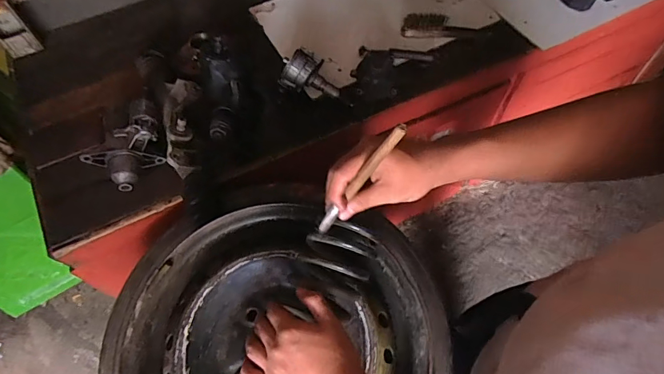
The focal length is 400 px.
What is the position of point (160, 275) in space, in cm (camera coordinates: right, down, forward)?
(-22.8, 11.8, 53.4)

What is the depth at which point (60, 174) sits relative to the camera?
79.3 cm

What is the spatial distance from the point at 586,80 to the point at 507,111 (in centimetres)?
29.2

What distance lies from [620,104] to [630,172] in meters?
0.068

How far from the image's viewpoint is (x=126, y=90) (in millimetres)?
910

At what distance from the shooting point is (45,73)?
102.5 cm

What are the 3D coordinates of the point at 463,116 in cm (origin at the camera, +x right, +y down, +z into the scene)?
(33.5, -18.0, 102.0)

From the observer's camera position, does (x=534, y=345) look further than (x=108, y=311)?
No

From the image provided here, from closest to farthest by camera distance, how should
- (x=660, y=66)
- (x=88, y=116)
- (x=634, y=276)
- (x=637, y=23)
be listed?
(x=634, y=276), (x=88, y=116), (x=637, y=23), (x=660, y=66)

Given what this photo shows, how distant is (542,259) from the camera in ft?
4.504

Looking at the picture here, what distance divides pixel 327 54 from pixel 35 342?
134.3 centimetres

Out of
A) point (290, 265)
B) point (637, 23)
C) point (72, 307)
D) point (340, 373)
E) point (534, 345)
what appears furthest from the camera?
point (72, 307)

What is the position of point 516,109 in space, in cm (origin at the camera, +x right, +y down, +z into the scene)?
(52.2, -22.0, 113.6)

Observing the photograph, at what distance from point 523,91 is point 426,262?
617mm

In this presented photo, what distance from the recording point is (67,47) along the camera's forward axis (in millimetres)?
994

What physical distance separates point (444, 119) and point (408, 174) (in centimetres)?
65.2

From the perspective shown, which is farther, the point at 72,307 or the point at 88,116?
the point at 72,307

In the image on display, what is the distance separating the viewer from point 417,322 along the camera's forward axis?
1.708 ft

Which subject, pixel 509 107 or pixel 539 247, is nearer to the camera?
pixel 509 107

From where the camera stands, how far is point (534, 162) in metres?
0.400

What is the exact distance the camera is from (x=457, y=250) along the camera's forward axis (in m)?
1.390

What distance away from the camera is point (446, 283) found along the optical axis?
132.1 centimetres

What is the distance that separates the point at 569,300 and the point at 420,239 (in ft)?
3.625
